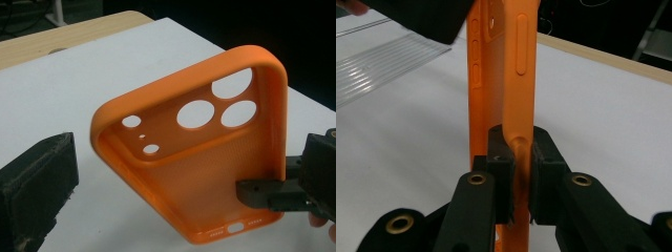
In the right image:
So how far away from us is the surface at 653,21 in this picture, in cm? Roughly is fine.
It's about 129cm away.
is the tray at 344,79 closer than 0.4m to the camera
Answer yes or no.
Yes.
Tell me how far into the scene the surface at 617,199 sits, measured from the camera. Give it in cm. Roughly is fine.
Roughly 19cm.
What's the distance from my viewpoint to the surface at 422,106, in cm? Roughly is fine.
That's 26cm.
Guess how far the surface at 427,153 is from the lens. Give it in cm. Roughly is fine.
It's 21cm away.
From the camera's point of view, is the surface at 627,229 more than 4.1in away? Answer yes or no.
No.
